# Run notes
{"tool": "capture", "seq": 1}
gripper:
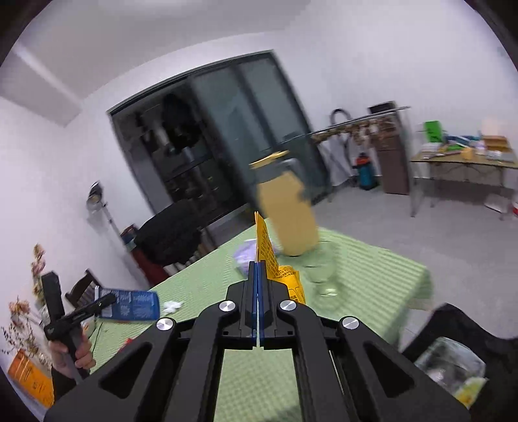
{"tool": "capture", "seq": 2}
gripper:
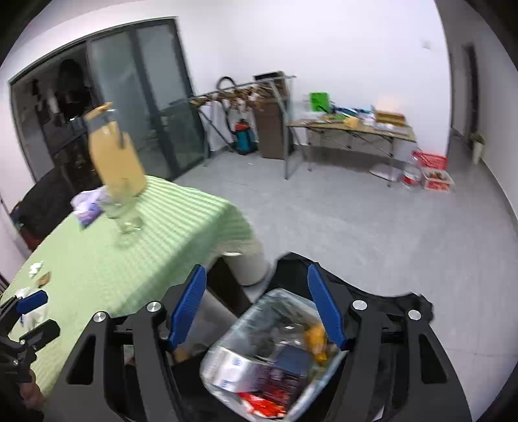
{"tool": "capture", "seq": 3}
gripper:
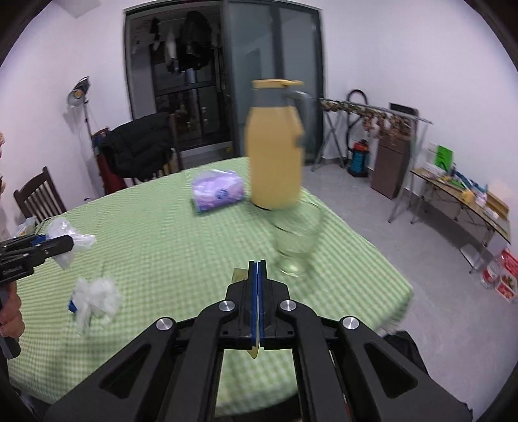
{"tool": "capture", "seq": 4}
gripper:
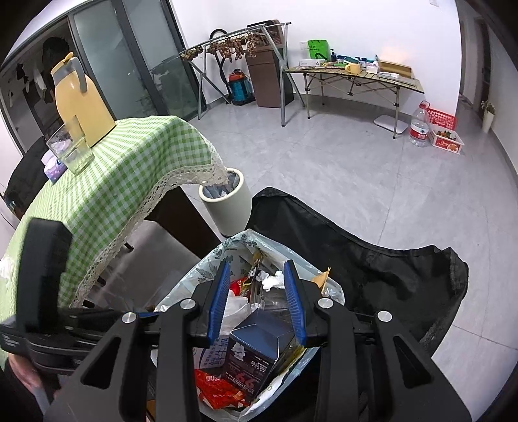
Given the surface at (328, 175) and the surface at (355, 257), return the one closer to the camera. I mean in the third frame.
Should be the surface at (355, 257).

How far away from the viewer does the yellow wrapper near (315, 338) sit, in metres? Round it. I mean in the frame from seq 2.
It's 0.3 m away.

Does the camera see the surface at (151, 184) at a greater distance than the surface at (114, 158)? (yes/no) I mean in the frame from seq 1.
Yes.

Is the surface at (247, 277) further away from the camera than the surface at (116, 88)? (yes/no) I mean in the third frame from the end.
No.

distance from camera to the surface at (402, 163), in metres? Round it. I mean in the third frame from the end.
Depth: 1.6 m.

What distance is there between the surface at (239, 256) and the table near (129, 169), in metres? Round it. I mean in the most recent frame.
Roughly 0.2 m in a straight line.

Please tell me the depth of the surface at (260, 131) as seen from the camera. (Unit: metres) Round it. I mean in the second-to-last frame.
That's 0.4 m.

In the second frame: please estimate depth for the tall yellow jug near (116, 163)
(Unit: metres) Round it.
Roughly 0.5 m.

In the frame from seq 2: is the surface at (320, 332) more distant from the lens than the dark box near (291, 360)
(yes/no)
Yes.

